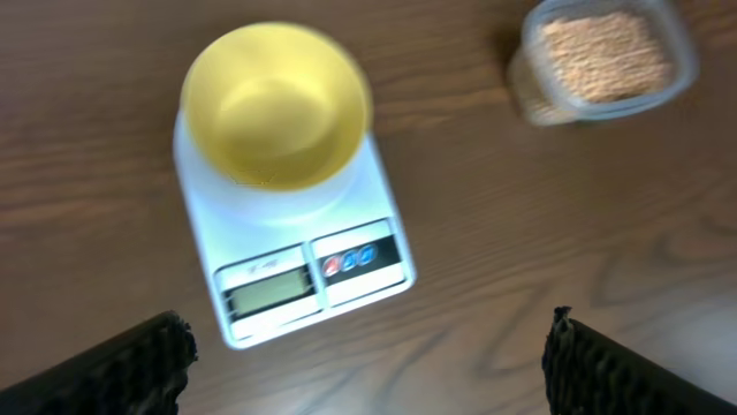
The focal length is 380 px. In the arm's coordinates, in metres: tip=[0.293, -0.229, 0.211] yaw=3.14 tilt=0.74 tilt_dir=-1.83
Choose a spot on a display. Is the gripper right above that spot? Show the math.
Display: pixel (280, 288)
Going straight down, the gripper lands at: (310, 316)
Gap right in the image ≈ -0.024 m
Gap up in the image ≈ 0.020 m
Image right, in the arm's axes = (cos(yaw), sin(yaw)) = (cos(3.14), sin(3.14)) = (-1.000, 0.002)
Image up, in the arm's axes = (-sin(yaw), cos(yaw)) = (-0.002, -1.000)
Move = gap right × image right + gap up × image up = -0.024 × (-1.000, 0.002) + 0.020 × (-0.002, -1.000) = (0.024, -0.020) m
Goal = tip + move = (0.293, -0.229) + (0.024, -0.020) = (0.317, -0.249) m
Distance to move = √(0.024² + (-0.020)²) = 0.031 m
Lined up (within 0.02 m)? 0.031 ≥ 0.02, so no
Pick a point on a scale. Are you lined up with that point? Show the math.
Scale: pixel (305, 258)
Going straight down, the gripper lands at: (310, 316)
Gap right in the image ≈ -0.006 m
Gap up in the image ≈ 0.043 m
Image right, in the arm's axes = (cos(yaw), sin(yaw)) = (cos(3.14), sin(3.14)) = (-1.000, 0.002)
Image up, in the arm's axes = (-sin(yaw), cos(yaw)) = (-0.002, -1.000)
Move = gap right × image right + gap up × image up = -0.006 × (-1.000, 0.002) + 0.043 × (-0.002, -1.000) = (0.006, -0.043) m
Goal = tip + move = (0.293, -0.229) + (0.006, -0.043) = (0.299, -0.272) m
Distance to move = √(0.006² + (-0.043)²) = 0.043 m
Lined up (within 0.02 m)? 0.043 ≥ 0.02, so no
